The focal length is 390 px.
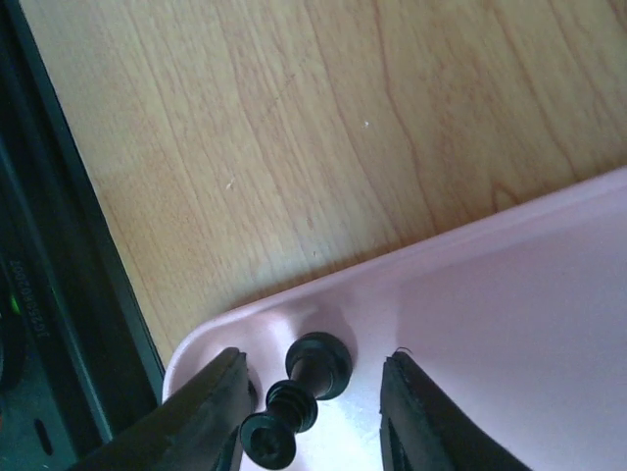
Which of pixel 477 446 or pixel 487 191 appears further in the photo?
pixel 487 191

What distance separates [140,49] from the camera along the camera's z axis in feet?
0.397

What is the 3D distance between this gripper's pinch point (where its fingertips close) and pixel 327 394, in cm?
1.3

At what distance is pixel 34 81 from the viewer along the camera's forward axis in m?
0.161

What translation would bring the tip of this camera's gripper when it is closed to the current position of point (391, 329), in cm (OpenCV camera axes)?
(2.0, -0.8, 0.8)

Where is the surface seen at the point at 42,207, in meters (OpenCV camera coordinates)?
(-0.114, -0.011, 0.160)

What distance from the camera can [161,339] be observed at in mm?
134

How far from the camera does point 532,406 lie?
94mm

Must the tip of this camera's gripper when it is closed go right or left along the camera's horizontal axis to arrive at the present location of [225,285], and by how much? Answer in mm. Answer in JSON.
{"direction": "left", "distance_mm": 29}

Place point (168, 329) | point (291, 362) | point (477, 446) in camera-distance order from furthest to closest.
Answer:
point (168, 329), point (291, 362), point (477, 446)

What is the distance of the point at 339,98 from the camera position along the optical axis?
0.336 feet

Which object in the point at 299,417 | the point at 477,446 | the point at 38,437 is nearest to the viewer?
the point at 477,446

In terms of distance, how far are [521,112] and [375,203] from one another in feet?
0.132

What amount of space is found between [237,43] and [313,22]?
2.4 cm

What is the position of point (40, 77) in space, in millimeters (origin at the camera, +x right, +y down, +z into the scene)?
(-114, -65, 158)

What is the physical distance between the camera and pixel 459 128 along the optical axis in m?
0.093

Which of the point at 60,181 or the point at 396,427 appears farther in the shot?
the point at 60,181

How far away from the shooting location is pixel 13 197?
6.14 inches

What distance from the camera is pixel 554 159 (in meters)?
0.087

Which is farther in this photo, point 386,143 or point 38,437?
point 38,437

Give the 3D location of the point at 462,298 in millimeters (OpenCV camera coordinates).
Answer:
(37, 16, 96)

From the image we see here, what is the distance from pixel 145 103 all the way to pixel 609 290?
0.138m

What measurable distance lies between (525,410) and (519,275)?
0.035 meters

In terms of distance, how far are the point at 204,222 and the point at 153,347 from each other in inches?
3.19

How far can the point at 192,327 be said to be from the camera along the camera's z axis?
0.129m

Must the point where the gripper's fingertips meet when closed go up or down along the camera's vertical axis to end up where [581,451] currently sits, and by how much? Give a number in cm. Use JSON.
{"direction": "down", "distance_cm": 1.9}

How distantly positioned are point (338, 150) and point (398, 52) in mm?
28
